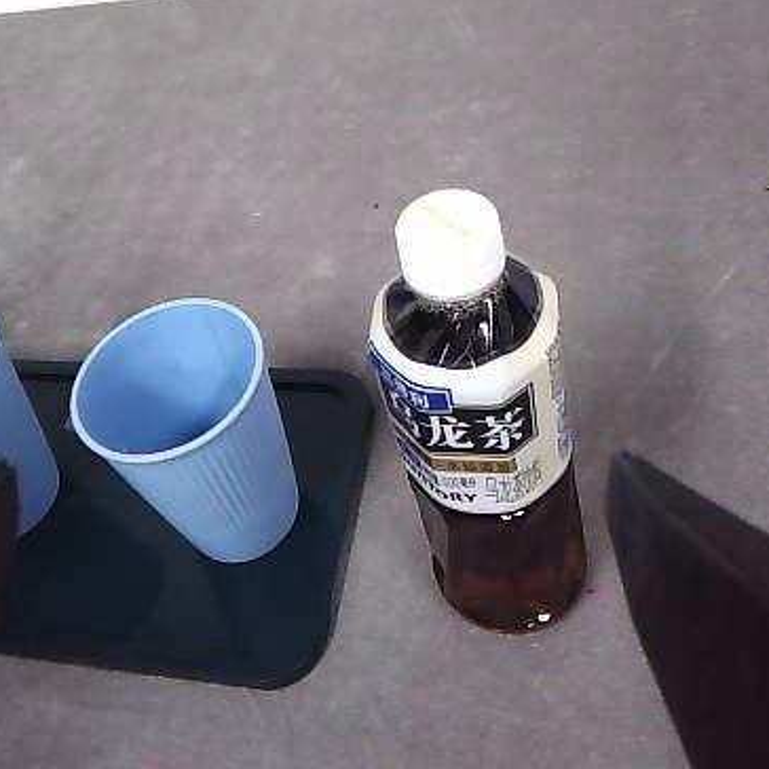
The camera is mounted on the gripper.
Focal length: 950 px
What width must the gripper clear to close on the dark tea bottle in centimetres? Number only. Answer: 5.5
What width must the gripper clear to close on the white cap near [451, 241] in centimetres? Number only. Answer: 2.9
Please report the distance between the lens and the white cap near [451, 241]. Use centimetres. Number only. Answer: 26.9
